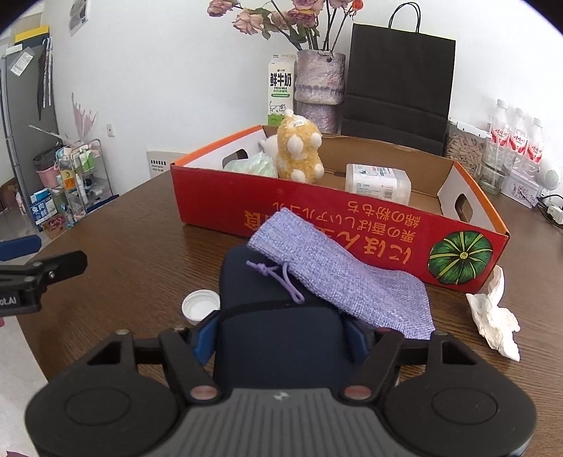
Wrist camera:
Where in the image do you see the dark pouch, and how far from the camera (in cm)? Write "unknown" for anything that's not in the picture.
(277, 327), 11.5 centimetres
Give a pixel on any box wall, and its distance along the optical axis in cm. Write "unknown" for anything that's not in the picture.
(352, 225), 20.9 centimetres
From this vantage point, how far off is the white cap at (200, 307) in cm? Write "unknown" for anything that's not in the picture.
Approximately 18.5 centimetres.
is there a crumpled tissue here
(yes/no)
Yes.
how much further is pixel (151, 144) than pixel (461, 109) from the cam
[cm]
Approximately 61.2 centimetres.
